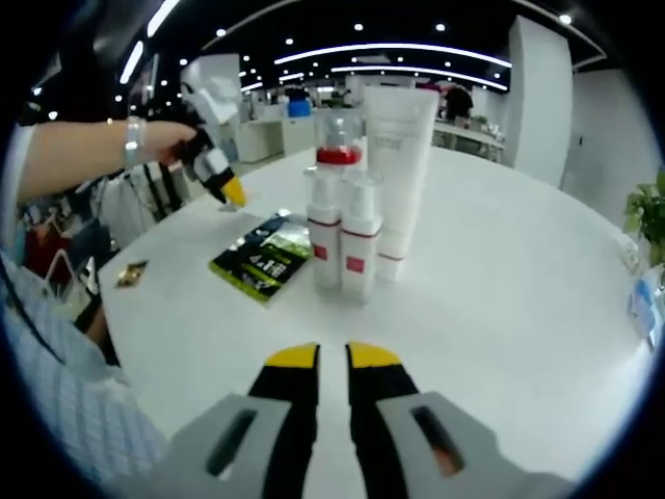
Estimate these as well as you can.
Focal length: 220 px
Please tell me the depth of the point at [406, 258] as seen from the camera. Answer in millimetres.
About 266 mm from the camera.

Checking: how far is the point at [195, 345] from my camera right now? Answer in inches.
The camera is 6.7 in from the point at [195, 345].

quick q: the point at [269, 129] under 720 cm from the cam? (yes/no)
yes

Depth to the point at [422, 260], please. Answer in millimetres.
Its depth is about 261 mm.

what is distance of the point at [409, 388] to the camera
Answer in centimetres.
The depth is 6.9 cm.

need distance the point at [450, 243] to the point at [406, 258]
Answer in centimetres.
Estimated: 8.3 cm.

